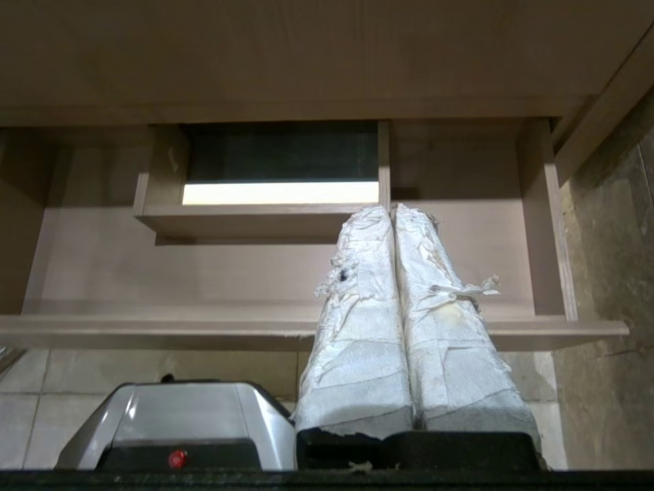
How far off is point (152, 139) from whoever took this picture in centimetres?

Point (152, 139) sits about 72.9 cm away.

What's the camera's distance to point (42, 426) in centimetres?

It's 92.7 cm away.

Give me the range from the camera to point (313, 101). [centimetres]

60.5 cm.

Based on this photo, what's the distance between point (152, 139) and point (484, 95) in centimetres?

Estimated: 51.5 cm.

